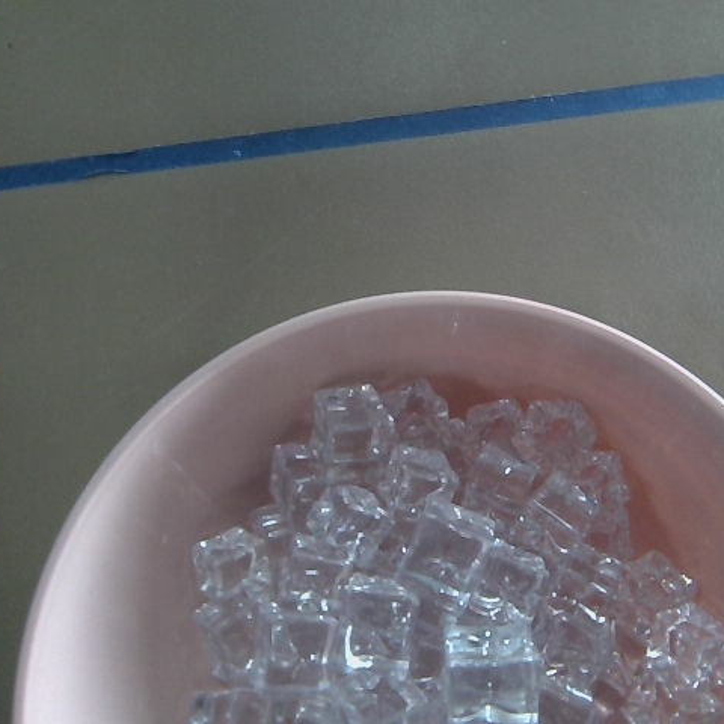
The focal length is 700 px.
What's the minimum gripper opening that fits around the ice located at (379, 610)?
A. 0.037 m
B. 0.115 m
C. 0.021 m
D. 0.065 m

C.

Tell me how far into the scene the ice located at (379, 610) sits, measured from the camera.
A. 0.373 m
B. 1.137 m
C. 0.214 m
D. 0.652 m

C.

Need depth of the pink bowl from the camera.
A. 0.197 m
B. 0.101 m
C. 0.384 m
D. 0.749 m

A.

